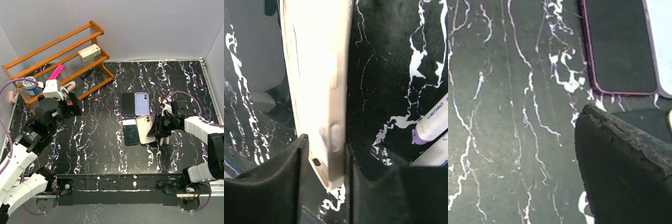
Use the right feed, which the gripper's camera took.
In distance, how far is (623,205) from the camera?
0.121m

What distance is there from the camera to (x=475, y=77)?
0.425 metres

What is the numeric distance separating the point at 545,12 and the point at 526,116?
112 millimetres

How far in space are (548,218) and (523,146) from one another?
0.212ft

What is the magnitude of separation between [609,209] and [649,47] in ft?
1.330

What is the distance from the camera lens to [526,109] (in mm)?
441

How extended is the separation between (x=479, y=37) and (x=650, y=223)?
1.162ft

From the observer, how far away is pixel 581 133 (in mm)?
152

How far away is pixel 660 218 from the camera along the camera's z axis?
0.103 metres

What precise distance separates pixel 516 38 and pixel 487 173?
0.438 feet

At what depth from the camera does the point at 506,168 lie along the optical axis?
1.371ft

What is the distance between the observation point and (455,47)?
423 millimetres

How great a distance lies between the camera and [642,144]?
0.115 meters

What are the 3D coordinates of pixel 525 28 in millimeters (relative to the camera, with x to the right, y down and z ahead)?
(-34, -81, 462)

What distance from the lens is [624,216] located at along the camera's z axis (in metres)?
0.120

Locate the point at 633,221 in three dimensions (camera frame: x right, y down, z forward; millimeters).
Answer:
(15, 24, 116)

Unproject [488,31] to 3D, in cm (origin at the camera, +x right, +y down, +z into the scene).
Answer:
(-6.7, -7.6, 44.3)
